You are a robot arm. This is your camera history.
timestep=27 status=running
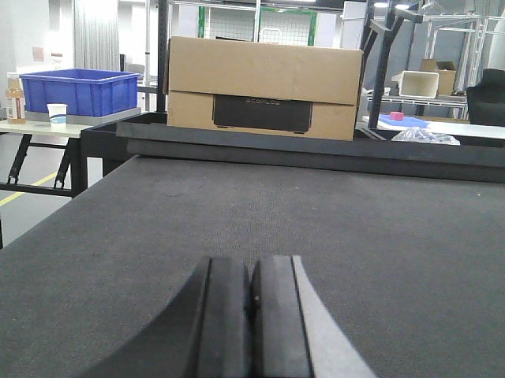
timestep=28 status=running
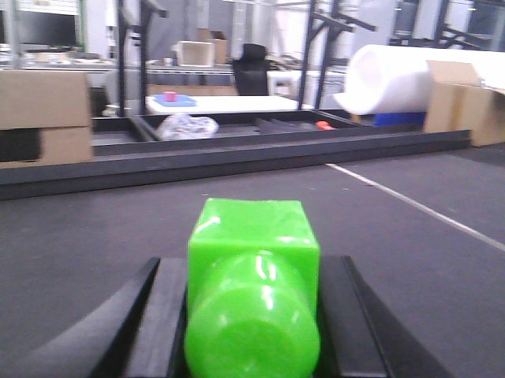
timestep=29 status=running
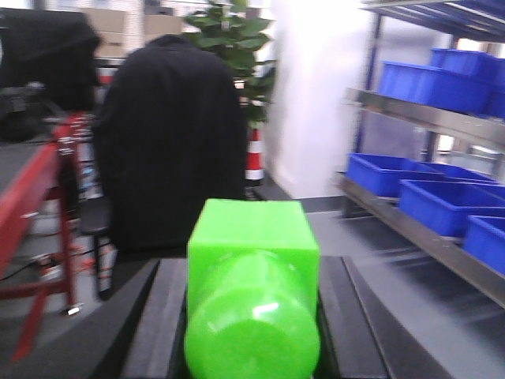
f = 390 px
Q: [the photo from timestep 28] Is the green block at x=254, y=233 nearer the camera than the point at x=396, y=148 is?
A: Yes.
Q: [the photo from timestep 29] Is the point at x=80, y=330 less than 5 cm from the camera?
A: No.
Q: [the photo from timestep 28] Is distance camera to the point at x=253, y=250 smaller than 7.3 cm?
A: No.
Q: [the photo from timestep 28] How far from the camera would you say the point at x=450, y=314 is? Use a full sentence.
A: In camera coordinates, the point at x=450, y=314 has a depth of 62.5 cm.
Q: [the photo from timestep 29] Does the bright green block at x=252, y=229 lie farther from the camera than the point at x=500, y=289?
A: No.
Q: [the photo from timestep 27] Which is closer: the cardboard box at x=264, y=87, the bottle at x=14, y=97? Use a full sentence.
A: Looking at the cardboard box at x=264, y=87 and the bottle at x=14, y=97, what sits nearer the lens is the cardboard box.
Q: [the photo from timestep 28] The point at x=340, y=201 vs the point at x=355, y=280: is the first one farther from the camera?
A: Yes.
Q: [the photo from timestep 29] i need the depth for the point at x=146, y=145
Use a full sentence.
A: From the lens, the point at x=146, y=145 is about 133.4 cm away.
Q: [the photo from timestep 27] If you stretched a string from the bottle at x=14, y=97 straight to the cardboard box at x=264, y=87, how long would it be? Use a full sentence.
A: The distance from the bottle at x=14, y=97 to the cardboard box at x=264, y=87 is 98.5 cm.
